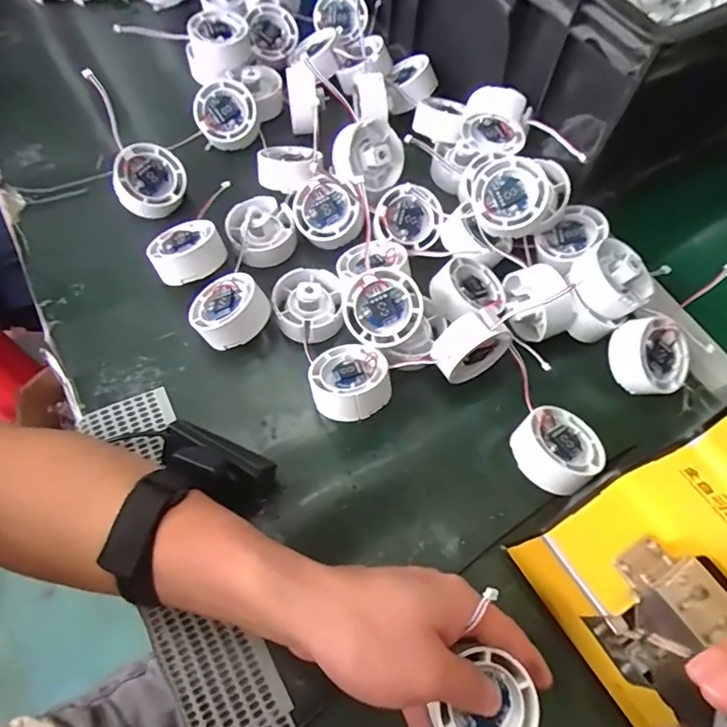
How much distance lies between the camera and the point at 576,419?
0.352 meters

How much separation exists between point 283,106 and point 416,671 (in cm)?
47.9

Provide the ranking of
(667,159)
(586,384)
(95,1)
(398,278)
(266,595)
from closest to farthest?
(266,595), (398,278), (586,384), (667,159), (95,1)

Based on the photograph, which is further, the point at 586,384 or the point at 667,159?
the point at 667,159

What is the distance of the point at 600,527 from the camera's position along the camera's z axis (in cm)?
26.9

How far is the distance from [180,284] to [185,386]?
0.079 m

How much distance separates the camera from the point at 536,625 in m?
0.321

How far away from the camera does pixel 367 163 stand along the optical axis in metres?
0.418

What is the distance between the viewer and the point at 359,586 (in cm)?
25.2

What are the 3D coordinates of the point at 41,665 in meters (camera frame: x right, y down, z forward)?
(-0.590, 0.552, 0.953)

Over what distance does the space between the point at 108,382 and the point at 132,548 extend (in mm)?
157

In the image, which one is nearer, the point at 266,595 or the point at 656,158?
the point at 266,595

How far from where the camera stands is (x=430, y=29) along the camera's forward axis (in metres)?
0.479

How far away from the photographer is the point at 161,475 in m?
0.288

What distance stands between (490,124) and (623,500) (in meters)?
0.304

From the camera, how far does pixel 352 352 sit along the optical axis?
0.373m

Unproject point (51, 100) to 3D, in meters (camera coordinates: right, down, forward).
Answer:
(-0.303, -0.255, 0.505)

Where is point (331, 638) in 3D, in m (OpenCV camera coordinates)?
(-0.014, 0.123, 0.234)

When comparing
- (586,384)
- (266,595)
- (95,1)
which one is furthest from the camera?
(95,1)

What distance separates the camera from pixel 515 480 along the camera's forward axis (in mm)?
368

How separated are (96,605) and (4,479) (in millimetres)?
876

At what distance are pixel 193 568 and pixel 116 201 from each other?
0.330m

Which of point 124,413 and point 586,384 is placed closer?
point 124,413
